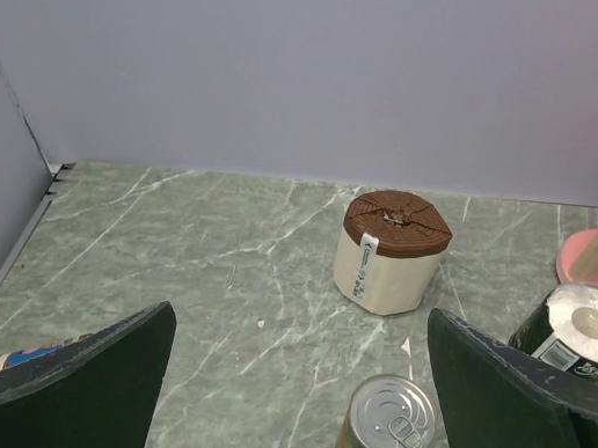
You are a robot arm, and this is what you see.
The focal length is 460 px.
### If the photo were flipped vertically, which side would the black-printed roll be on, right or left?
Right

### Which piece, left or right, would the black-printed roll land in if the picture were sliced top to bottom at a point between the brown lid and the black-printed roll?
Right

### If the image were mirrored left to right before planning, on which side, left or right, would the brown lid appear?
Left

